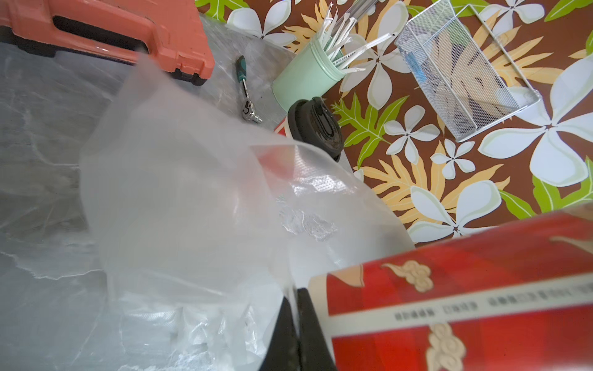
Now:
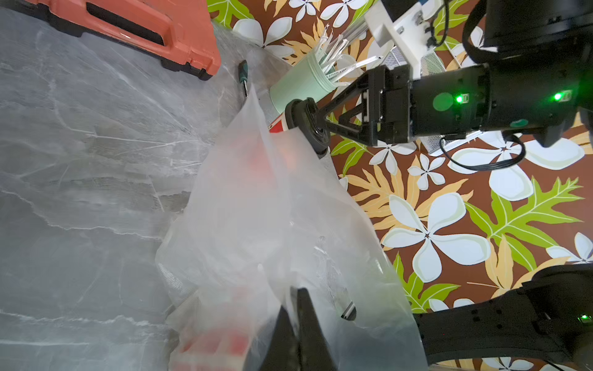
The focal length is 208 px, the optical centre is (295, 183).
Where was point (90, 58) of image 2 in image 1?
[67, 79]
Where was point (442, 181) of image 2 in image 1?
[472, 168]
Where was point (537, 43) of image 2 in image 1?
moved
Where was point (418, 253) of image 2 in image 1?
hidden
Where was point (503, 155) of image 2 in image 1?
[548, 133]
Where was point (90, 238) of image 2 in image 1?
[84, 285]
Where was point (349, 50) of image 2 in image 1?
[357, 29]
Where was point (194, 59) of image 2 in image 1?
[183, 64]
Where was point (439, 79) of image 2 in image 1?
moved
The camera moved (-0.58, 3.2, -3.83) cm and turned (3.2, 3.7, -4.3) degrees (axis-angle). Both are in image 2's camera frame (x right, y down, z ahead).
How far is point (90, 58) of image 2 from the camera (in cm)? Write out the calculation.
Match in image 1: (67, 79)
Lens distortion: small, but non-square pixels can throw off triangulation
Depth by eye ≈ 27.3 cm
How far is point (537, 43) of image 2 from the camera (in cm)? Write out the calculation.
Match in image 1: it moved, so can't triangulate
Depth by eye ≈ 14.3 cm
